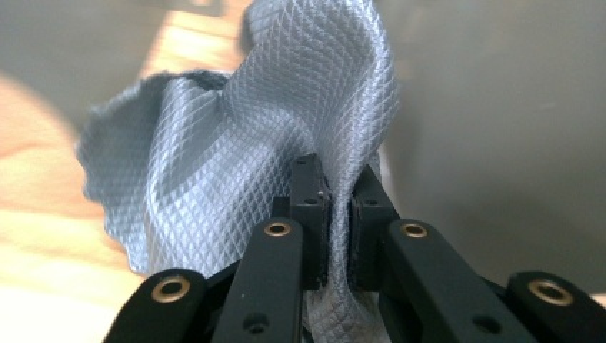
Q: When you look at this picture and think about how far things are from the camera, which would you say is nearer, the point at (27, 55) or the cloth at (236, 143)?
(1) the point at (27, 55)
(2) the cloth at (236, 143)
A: (2) the cloth at (236, 143)
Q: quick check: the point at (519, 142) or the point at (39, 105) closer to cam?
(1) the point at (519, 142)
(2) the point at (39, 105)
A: (2) the point at (39, 105)
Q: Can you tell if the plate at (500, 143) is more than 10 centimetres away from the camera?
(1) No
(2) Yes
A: (2) Yes
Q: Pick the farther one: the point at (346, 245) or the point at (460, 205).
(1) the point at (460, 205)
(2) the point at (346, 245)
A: (1) the point at (460, 205)
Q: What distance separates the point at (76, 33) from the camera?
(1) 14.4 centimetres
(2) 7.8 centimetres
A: (1) 14.4 centimetres
